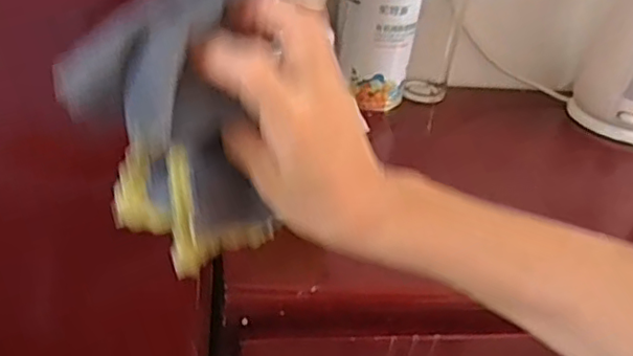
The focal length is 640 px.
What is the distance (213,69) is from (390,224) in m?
0.133

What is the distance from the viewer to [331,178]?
1.197 feet

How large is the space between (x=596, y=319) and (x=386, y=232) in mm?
118

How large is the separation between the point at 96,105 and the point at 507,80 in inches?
33.10

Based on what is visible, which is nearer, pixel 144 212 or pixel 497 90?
pixel 144 212

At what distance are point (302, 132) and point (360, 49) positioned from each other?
20.65 inches

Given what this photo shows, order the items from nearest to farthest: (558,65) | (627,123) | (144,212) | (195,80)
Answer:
(195,80), (144,212), (627,123), (558,65)

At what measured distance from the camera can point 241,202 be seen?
0.407m

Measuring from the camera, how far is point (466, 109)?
3.662 feet

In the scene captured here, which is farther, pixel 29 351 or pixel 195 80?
pixel 29 351

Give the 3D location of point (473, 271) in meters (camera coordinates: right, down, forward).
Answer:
(0.089, 0.053, 0.367)

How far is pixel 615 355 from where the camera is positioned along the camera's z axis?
346 mm

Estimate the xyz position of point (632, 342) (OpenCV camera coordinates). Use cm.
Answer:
(16.2, 8.4, 33.6)

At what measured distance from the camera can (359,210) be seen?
37.1 centimetres

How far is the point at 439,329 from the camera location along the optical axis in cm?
57.9

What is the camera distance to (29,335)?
101.8cm

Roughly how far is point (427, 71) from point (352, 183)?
638 mm

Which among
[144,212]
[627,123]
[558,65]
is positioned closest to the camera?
[144,212]

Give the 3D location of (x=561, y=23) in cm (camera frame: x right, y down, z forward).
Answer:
(36.4, -23.0, 96.3)

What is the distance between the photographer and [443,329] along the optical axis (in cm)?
57.9

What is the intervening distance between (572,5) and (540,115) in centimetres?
17.1

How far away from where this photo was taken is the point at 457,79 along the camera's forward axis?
107.1cm

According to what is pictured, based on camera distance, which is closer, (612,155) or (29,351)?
(612,155)
